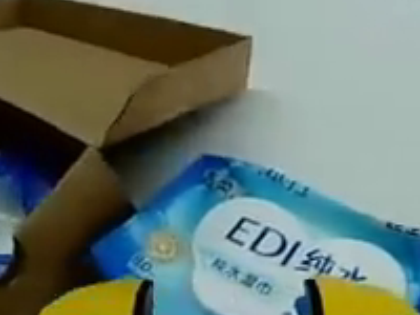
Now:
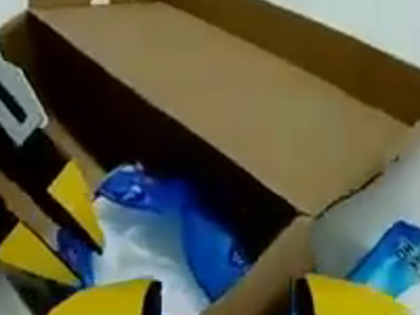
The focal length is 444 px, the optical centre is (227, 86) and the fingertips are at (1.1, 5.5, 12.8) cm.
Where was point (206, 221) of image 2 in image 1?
[40, 180]
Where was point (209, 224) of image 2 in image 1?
[42, 182]
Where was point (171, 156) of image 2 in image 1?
[14, 136]
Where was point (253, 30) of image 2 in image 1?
[83, 30]
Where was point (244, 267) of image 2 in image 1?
[49, 195]
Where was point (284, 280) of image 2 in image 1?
[87, 206]
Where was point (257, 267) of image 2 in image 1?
[56, 192]
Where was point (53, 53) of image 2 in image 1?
out of view
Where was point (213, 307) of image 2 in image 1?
[23, 229]
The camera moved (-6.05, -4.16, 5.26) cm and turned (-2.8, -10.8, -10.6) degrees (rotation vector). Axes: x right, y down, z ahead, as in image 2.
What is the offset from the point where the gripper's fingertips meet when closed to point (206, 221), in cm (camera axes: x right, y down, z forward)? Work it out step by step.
In image 1: (40, 180)
Lens distortion: large, but it mostly cancels out here
Without the rotation = (40, 180) rotated by (2.8, 10.8, 10.6) degrees = (122, 127)
Shift in y = 127 - 221 = -94 px
Pixels from centre = 127 - 86 = 41 px
Depth = (focal length * move down - pixels from centre * move ahead) / shift = (444 * (-4.16) - 41 * 5.26) / (-94) = (-1847.04 - 215.66) / (-94) = -2062.7 / (-94) = 21.9 cm
Right of the camera ~ -1.0 cm
Down from the camera ~ 6.9 cm
Offset = (right, down, depth) - fingertips = (-1.0, 6.9, 21.9) - (1.1, 5.5, 12.8) = (-2.1, 1.4, 9.1) cm
Would the fingertips close on that exact spot? no
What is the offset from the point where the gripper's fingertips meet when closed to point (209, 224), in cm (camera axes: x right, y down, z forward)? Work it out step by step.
In image 1: (42, 182)
Lens distortion: large, but it mostly cancels out here
Without the rotation = (42, 182) rotated by (2.8, 10.8, 10.6) degrees = (123, 129)
Shift in y = 129 - 224 = -95 px
Pixels from centre = 129 - 86 = 43 px
Depth = (focal length * move down - pixels from centre * move ahead) / shift = (444 * (-4.16) - 43 * 5.26) / (-95) = (-1847.04 - 226.18) / (-95) = -2073.22 / (-95) = 21.8 cm
Right of the camera ~ -0.9 cm
Down from the camera ~ 7.1 cm
Offset = (right, down, depth) - fingertips = (-0.9, 7.1, 21.8) - (1.1, 5.5, 12.8) = (-2.0, 1.6, 9.0) cm
Would the fingertips close on that exact spot? no
